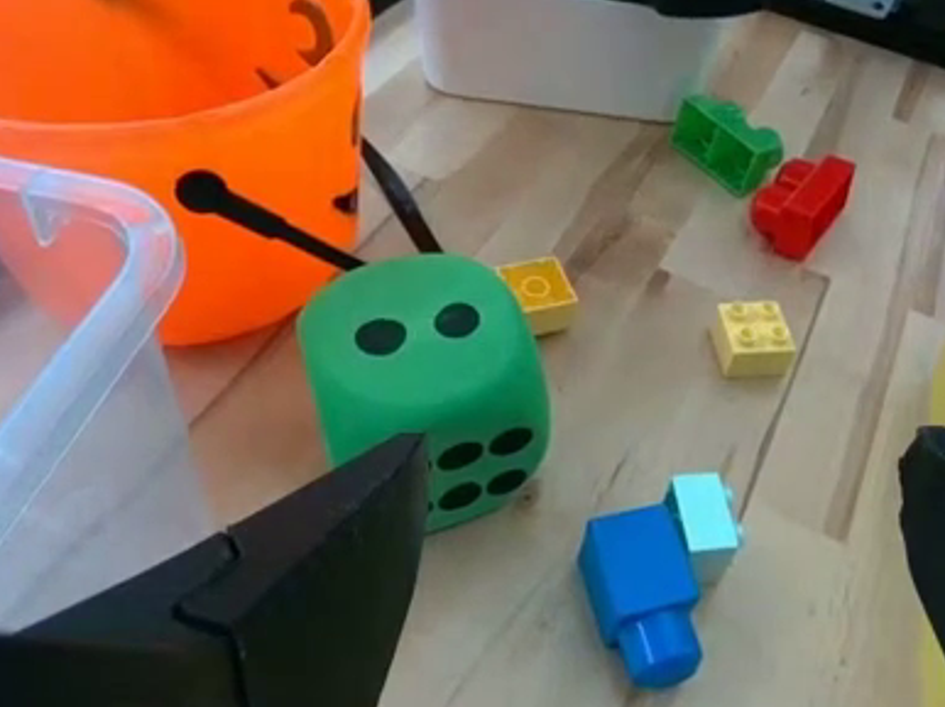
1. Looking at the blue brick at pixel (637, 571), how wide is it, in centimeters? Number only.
3.9
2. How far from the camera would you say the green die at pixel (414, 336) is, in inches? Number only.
10.9
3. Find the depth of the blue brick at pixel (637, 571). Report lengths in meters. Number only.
0.282
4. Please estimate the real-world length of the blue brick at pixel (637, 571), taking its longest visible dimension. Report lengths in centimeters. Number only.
6.0
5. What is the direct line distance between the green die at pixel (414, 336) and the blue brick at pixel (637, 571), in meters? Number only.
0.115
